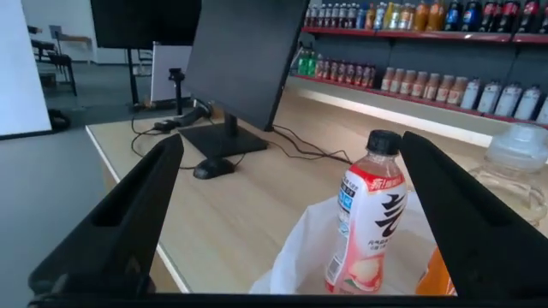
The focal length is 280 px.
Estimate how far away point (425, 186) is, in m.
0.10
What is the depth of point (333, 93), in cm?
66.3
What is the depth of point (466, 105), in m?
1.71
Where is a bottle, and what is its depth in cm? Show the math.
Location: (373, 187)
Edges: (339, 208), (400, 218)
Size in pixels = sqrt((400 - 339)^2 + (218 - 208)^2) = 62 px
Actual size ≈ 5.8 cm
Distance from the camera = focal length * actual size / size in pixels = 280 * 5.8 / 62 = 26.2 cm
